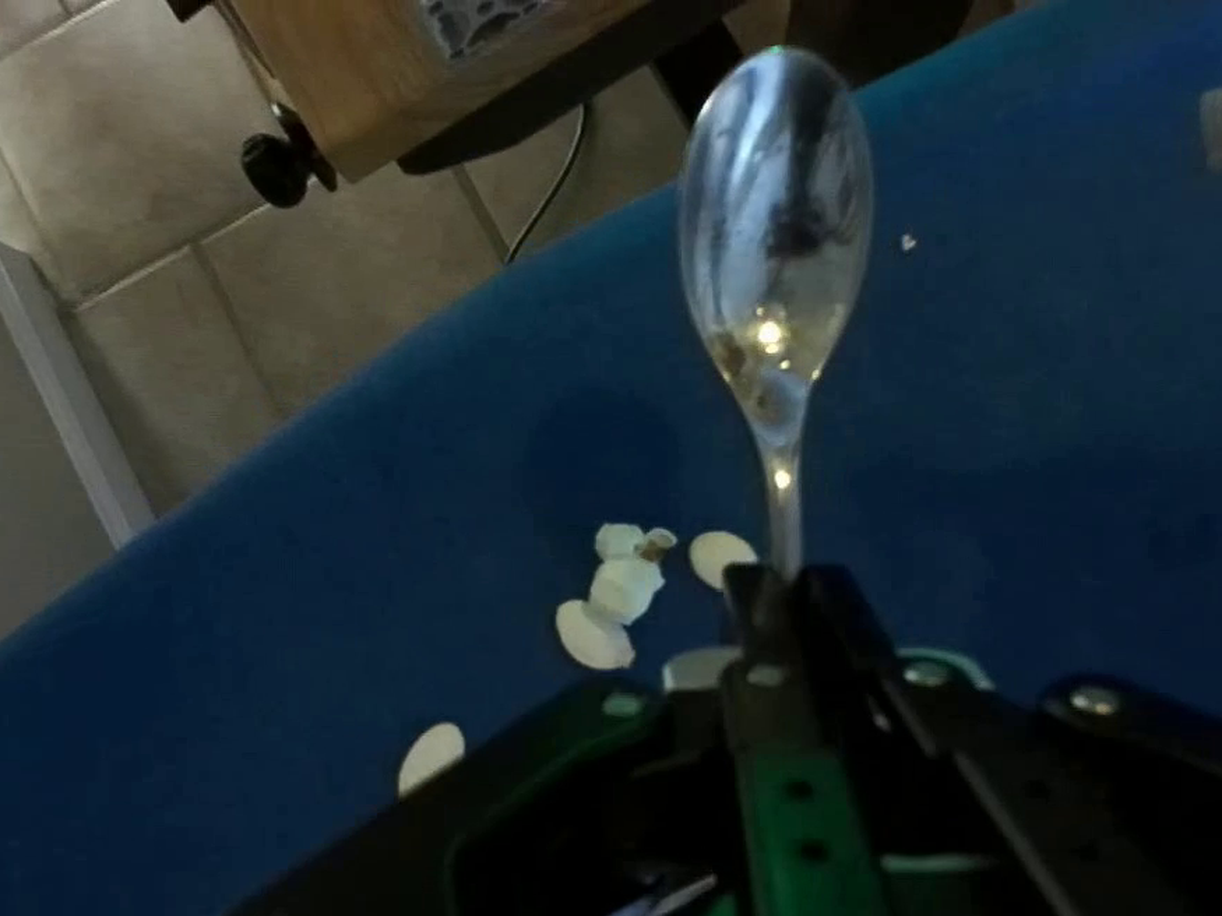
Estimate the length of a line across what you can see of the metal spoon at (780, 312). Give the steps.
Actual size: about 2.7 cm
Opposite edges: (690, 310), (848, 315)
Apparent size = sqrt((848 - 690)^2 + (315 - 310)^2) = 158 px
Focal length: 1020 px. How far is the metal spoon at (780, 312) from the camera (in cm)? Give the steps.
Depth = focal length * actual size / apparent size = 1020 * 2.7 / 158 = 17.4 cm
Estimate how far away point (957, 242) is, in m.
0.24
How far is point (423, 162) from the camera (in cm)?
40.3
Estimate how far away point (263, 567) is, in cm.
24.8
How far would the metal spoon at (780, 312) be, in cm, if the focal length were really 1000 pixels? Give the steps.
Depth = focal length * actual size / apparent size = 1000 * 2.7 / 158 = 17.1 cm
